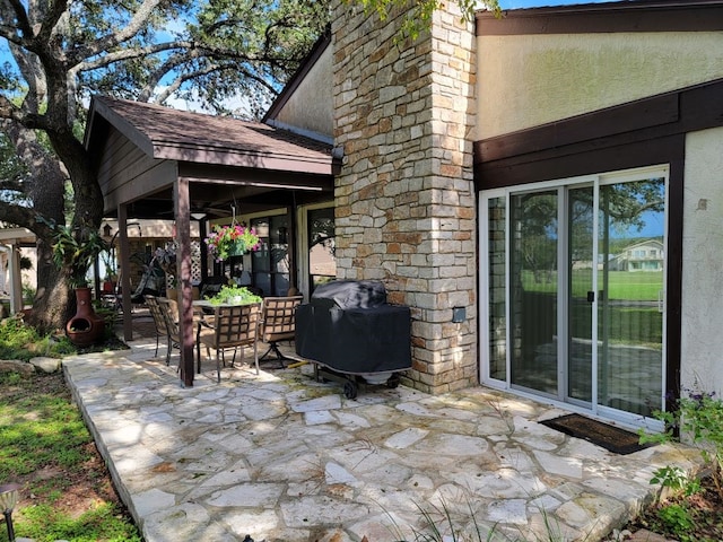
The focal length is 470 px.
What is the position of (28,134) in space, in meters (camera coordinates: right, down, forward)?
(-6.67, -2.73, 9.39)

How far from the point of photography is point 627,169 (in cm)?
382

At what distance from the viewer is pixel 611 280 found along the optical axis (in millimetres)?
4027

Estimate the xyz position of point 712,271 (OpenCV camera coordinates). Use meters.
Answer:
(2.48, 0.00, 3.31)

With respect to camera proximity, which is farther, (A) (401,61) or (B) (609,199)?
(A) (401,61)

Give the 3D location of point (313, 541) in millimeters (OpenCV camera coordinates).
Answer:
(-248, 1395, 2416)

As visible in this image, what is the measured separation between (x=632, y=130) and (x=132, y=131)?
499 centimetres

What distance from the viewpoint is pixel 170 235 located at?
11812 millimetres

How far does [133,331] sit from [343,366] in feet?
20.5

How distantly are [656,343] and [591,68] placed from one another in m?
2.37

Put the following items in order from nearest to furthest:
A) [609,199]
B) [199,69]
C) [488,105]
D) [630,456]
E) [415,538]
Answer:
[415,538] → [630,456] → [609,199] → [488,105] → [199,69]

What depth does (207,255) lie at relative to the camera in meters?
12.5

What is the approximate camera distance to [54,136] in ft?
26.0

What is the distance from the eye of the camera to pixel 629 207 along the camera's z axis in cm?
389

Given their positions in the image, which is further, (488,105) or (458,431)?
(488,105)

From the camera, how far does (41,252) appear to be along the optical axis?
8.59 m

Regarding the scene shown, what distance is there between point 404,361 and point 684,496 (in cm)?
254

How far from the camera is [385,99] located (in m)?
5.34

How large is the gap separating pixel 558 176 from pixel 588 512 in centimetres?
285

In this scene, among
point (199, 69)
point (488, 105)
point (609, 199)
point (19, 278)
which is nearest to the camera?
point (609, 199)

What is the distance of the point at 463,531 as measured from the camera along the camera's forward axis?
247 cm

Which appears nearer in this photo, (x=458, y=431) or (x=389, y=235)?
(x=458, y=431)

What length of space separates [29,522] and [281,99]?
7.42 m
